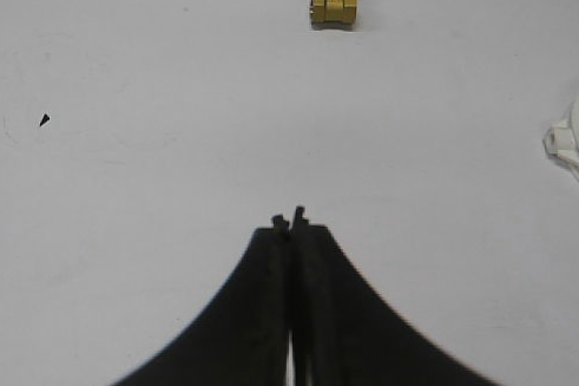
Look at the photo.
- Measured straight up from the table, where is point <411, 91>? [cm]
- 0.0 cm
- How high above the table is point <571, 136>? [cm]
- 1.6 cm
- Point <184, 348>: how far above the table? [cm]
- 23.3 cm
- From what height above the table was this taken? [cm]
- 31.1 cm
